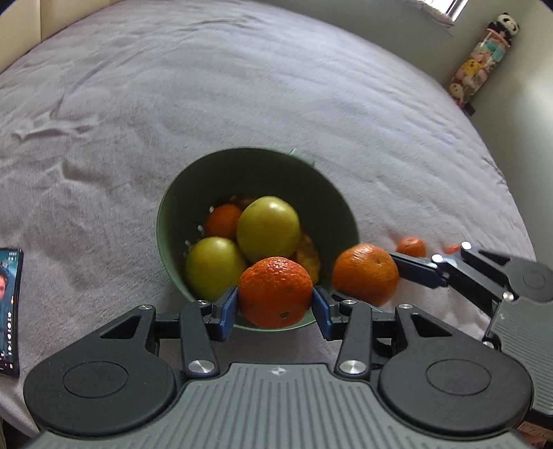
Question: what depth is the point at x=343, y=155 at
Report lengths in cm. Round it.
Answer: 43

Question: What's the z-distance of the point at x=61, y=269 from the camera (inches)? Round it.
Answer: 8

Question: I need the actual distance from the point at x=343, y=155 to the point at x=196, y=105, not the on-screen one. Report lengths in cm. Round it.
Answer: 27

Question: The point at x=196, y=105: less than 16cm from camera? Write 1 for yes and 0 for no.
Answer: 0

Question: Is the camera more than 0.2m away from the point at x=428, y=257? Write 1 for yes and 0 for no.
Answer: 1

